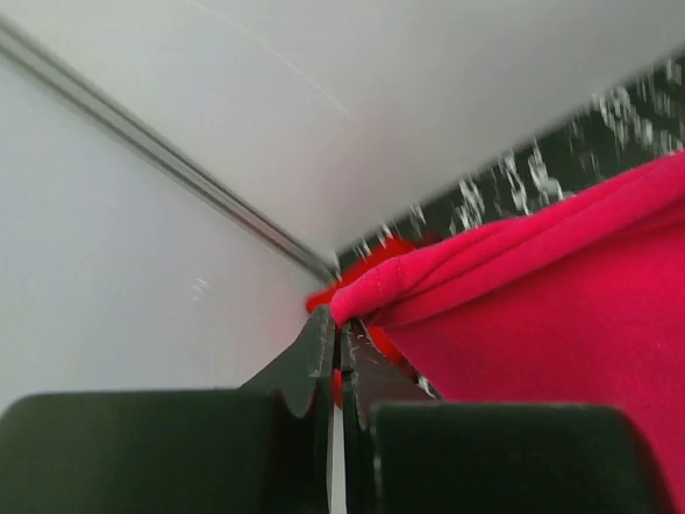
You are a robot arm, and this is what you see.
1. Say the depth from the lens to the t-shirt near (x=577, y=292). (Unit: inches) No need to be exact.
6 inches
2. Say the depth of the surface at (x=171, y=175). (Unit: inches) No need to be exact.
25 inches
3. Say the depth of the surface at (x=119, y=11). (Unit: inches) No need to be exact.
19 inches
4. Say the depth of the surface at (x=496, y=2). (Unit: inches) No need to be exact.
22 inches
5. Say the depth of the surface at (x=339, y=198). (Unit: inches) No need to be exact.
30 inches
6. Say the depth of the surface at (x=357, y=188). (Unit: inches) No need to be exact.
30 inches
